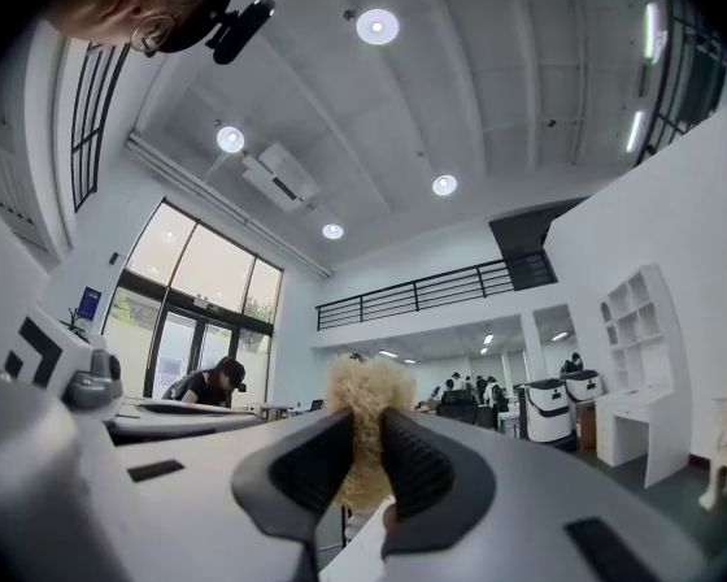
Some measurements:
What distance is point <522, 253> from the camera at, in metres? 3.623 metres.
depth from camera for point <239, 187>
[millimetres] 3986 millimetres.
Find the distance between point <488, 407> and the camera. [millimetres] 3821 millimetres.
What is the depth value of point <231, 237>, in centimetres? 410.5 centimetres.
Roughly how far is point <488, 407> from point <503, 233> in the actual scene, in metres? 4.281 metres.
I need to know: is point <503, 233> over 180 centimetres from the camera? Yep.
